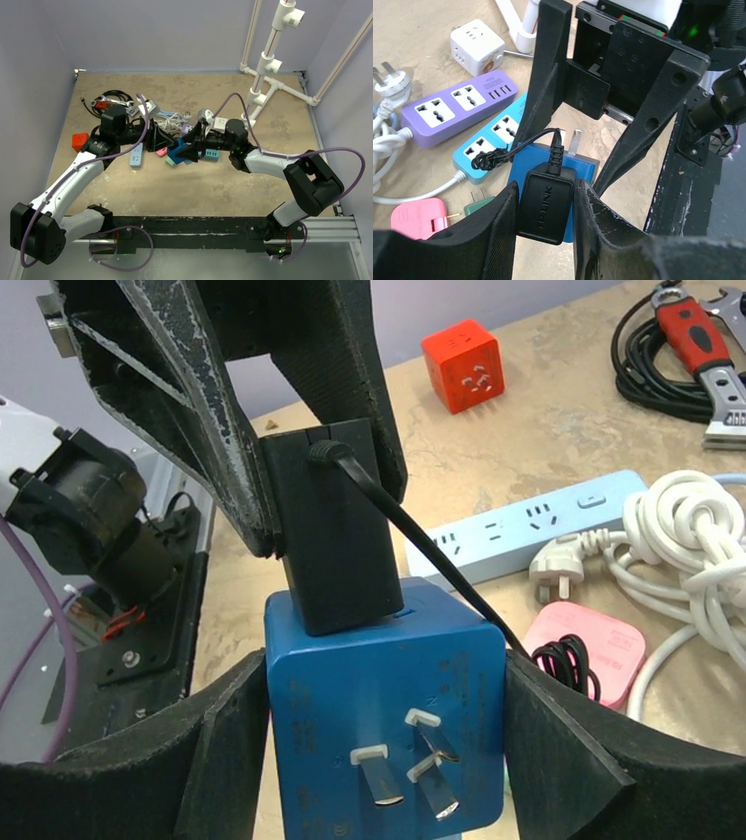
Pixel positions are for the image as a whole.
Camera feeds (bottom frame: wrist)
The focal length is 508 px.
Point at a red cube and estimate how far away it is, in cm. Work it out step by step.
Position in the image: (465, 365)
Edges: (449, 326), (482, 403)
Apparent size = sqrt((482 - 449)^2 + (403 - 326)^2) = 84 px
Physical size: about 8.1 cm
Distance from the camera = focal length * physical size / apparent size = 508 * 8.1 / 84 = 49.0 cm
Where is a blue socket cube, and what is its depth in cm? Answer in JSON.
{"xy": [386, 690], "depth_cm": 11.9}
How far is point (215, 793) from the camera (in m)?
0.09
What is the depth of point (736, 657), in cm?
25.8
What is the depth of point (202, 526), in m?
0.51
